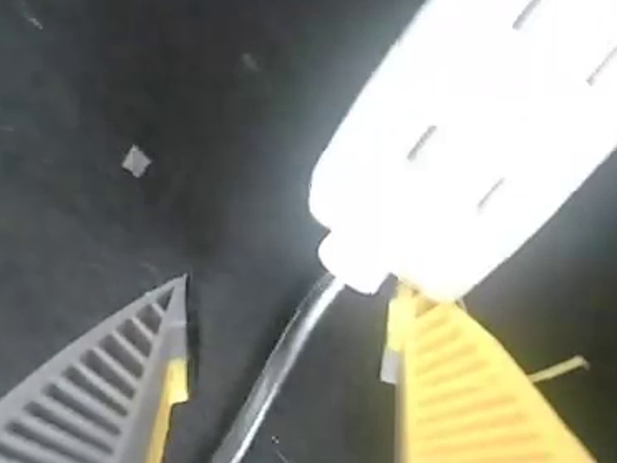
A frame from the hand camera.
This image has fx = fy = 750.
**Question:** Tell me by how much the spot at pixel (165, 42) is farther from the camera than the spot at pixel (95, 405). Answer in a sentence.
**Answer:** Depth difference is 0.9 inches.

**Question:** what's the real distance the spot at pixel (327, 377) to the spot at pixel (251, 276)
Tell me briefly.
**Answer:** Roughly 0.9 inches in a straight line.

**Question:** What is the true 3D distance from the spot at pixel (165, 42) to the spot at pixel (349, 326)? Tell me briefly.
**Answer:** approx 2.3 inches

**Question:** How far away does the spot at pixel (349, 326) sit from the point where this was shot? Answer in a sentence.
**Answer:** The depth is 5.2 inches.

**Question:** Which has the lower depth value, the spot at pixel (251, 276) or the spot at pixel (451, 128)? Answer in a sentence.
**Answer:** The spot at pixel (451, 128) is the nearer one.

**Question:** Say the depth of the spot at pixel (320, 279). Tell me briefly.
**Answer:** Somewhere near 5.1 inches.

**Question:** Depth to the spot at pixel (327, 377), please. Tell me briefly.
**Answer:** Maybe 5.4 inches.

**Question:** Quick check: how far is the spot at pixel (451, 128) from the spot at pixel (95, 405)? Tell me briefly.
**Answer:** Just about 2.2 inches.

